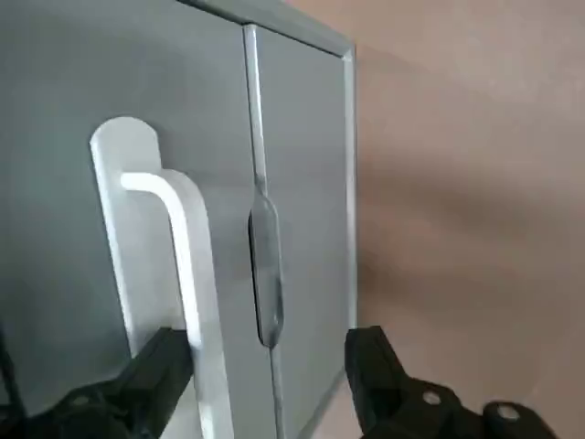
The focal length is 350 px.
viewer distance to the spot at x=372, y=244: 37.6 cm
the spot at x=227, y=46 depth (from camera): 18.8 cm
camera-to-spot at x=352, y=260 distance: 38.1 cm
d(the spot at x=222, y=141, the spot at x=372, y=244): 23.0 cm
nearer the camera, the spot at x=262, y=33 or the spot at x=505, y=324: the spot at x=262, y=33
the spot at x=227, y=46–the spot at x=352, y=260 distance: 25.5 cm
